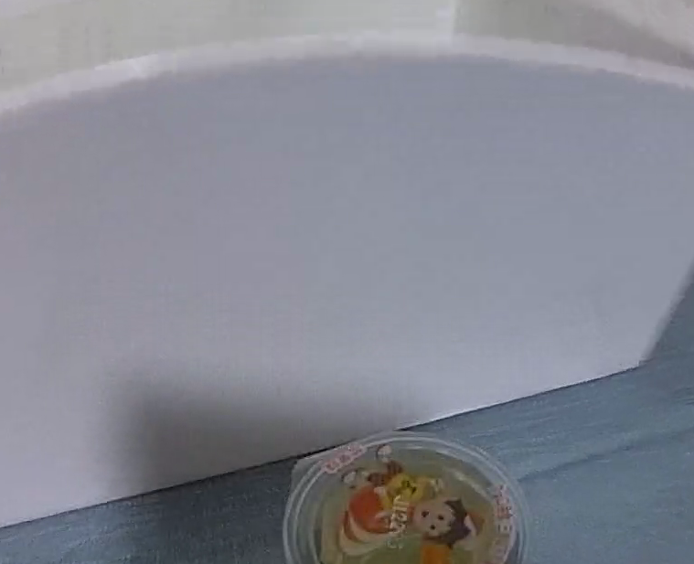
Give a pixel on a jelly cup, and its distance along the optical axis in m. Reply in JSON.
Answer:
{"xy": [406, 536], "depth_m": 0.097}

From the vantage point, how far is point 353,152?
0.103 metres

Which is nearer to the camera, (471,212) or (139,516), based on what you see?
(471,212)

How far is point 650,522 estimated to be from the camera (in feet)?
0.497

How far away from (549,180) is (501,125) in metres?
0.022

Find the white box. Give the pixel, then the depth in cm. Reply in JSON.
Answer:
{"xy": [240, 284], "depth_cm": 11.6}

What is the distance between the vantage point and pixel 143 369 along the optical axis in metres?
0.122

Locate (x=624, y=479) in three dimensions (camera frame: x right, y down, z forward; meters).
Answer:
(0.094, 0.064, 0.165)

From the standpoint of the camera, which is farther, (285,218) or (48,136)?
(285,218)

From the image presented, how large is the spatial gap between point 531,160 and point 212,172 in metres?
0.066

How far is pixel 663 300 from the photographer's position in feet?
0.570

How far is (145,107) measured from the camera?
0.085 metres

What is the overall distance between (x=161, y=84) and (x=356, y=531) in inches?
3.43

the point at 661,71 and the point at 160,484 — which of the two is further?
the point at 160,484

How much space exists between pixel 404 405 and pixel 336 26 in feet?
0.690

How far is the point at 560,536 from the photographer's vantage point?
0.487 feet

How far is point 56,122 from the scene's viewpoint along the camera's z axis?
0.081 metres

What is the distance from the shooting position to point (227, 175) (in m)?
0.099

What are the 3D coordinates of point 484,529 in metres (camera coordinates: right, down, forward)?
(0.025, 0.046, 0.095)
